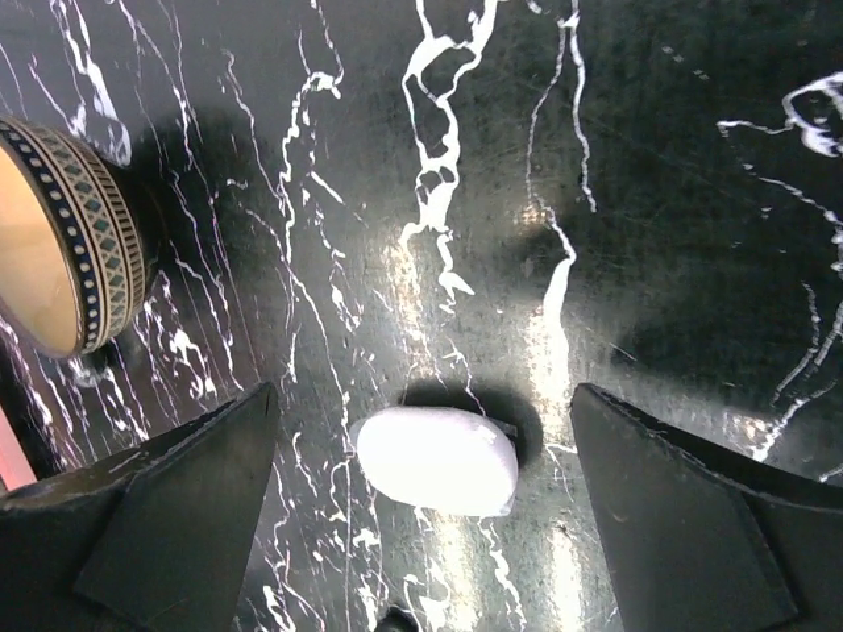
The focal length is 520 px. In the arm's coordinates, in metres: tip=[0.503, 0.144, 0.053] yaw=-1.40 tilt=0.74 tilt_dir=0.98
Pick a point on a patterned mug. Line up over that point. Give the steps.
Patterned mug: at (77, 253)
Spot straight below the gripper: (484, 341)
Gap right in the picture ≈ -0.153 m
Gap up in the picture ≈ 0.023 m
Picture right, in the arm's axes = (cos(yaw), sin(yaw)) = (cos(-1.40), sin(-1.40)) = (0.170, -0.985)
Picture up, in the arm's axes = (-sin(yaw), cos(yaw)) = (0.985, 0.170)
Move = gap right · picture right + gap up · picture up = -0.153 · (0.170, -0.985) + 0.023 · (0.985, 0.170) = (-0.003, 0.155) m
New position = tip + move = (0.503, 0.144) + (-0.003, 0.155) = (0.500, 0.299) m
Distance to move = √((-0.003)² + 0.155²) = 0.155 m
Lined up already (within 0.02 m)? 0.155 ≥ 0.02, so no
